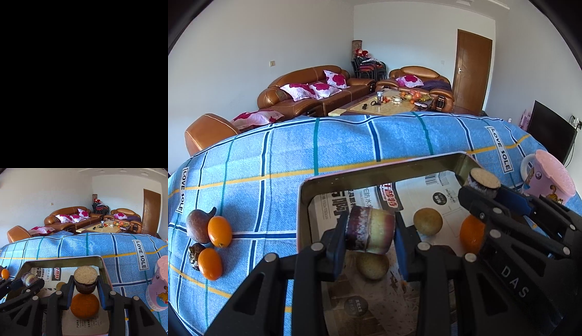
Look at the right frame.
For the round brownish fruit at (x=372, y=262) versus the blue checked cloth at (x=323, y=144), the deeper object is the blue checked cloth.
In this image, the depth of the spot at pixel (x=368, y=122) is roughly 0.220 meters.
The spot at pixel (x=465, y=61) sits 2.475 meters from the camera.
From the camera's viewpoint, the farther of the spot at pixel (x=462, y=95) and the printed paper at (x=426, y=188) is the spot at pixel (x=462, y=95).
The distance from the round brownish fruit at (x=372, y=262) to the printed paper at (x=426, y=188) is 0.116 meters.
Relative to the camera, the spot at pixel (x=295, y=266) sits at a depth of 0.063 meters.
